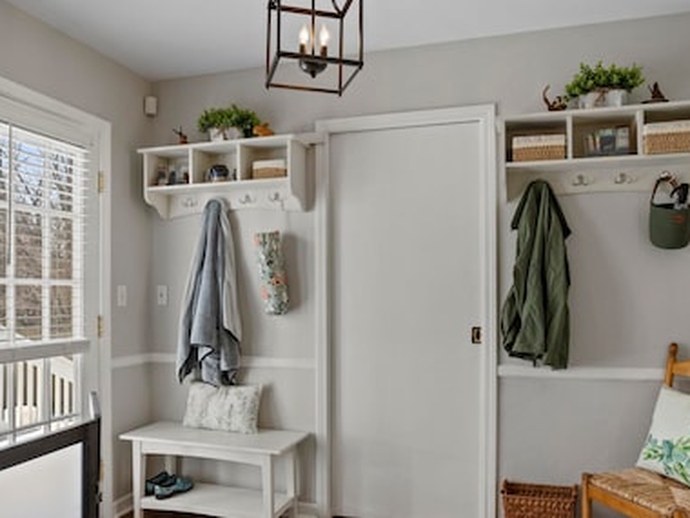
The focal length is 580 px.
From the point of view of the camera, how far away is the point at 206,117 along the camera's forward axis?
10.5 ft

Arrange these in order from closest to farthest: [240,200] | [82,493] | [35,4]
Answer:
[82,493]
[35,4]
[240,200]

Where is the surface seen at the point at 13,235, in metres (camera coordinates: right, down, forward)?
(-1.47, -0.10, 2.62)

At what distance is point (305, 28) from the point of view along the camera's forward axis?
152 cm

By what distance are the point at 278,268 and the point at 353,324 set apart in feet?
1.64

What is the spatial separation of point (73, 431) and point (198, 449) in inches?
67.3

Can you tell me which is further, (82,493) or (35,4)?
(35,4)

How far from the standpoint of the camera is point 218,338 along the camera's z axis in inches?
123

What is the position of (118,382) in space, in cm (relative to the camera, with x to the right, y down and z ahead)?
(-124, 68, 316)

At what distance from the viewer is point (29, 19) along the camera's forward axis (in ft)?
9.07

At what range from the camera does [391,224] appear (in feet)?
9.91

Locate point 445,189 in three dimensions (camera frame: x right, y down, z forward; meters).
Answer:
(0.52, -0.34, 2.94)

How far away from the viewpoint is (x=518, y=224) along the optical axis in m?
2.72

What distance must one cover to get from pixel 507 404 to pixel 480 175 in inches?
44.7

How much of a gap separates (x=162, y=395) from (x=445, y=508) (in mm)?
1752

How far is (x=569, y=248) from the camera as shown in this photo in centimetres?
271

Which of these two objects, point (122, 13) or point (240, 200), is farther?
point (240, 200)

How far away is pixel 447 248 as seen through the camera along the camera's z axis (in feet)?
9.55

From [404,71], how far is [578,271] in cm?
134

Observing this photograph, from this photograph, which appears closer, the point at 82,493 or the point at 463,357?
the point at 82,493

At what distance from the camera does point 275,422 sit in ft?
10.3

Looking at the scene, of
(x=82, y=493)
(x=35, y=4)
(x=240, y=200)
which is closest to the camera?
(x=82, y=493)

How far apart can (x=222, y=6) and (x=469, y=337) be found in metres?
1.93
